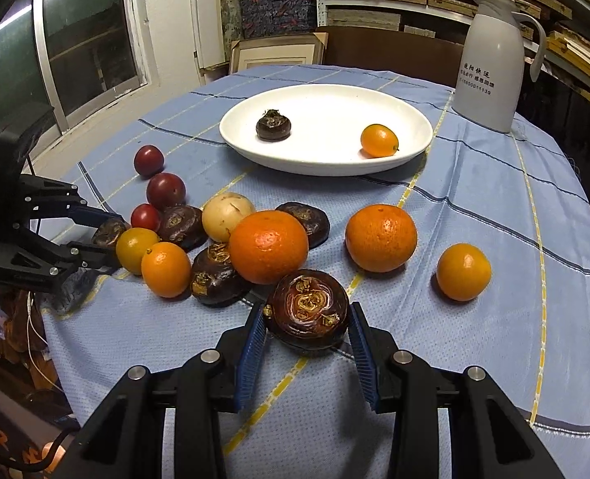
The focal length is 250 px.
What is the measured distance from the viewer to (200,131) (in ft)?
1.173

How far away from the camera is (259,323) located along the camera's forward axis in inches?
4.00

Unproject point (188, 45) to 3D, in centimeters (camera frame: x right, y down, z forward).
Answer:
(-64.8, -115.0, 107.6)

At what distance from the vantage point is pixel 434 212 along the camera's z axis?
197 mm

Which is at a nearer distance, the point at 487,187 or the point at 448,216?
the point at 448,216

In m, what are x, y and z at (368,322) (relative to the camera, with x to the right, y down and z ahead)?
(0.044, 0.050, 0.142)

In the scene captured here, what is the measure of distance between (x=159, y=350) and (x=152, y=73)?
1.548 meters

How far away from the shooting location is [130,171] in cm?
30.2

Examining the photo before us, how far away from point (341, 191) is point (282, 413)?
0.602 ft

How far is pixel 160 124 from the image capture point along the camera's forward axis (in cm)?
41.7

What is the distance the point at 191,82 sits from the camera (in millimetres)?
1249

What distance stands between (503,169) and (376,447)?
1.145 feet

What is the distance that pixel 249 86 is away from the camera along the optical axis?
521mm

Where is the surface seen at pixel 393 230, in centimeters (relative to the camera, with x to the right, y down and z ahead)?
(5.7, -0.5, 13.9)

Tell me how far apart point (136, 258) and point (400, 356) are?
17.6 centimetres

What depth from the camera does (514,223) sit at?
0.182 m

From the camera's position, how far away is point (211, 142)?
32.0 centimetres

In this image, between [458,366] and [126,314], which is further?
[126,314]

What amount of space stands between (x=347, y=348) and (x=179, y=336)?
0.335 ft

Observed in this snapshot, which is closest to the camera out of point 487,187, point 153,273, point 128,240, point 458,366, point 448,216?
point 458,366

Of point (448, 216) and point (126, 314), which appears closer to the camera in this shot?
point (126, 314)

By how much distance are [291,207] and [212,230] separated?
59mm

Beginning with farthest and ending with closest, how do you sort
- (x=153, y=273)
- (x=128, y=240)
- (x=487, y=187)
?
(x=487, y=187)
(x=128, y=240)
(x=153, y=273)
